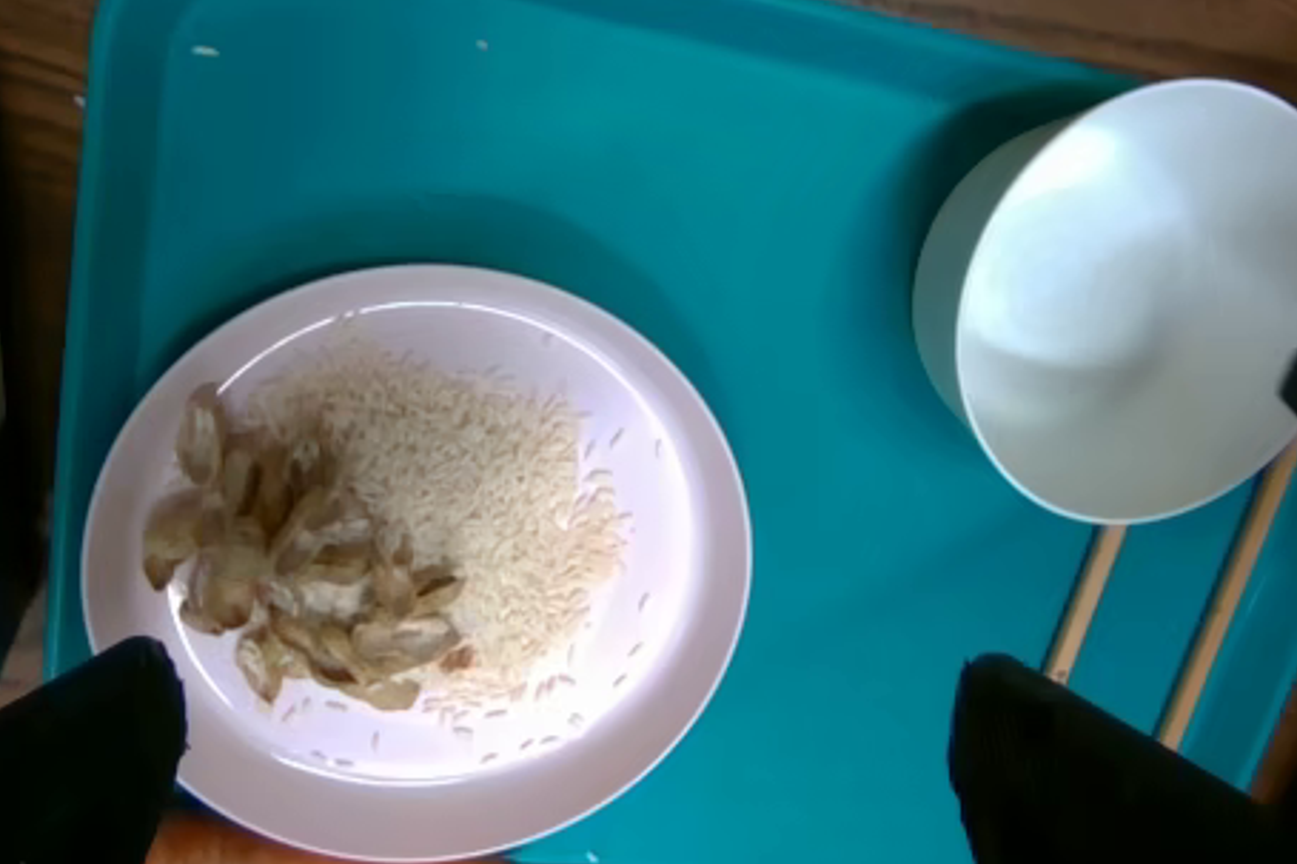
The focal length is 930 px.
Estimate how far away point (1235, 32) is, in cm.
27.6
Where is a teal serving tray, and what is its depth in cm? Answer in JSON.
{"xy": [411, 84], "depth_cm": 24.3}
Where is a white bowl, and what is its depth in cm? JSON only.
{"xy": [1141, 263], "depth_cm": 28.3}
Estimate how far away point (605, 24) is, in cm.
24.5
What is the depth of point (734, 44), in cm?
25.0
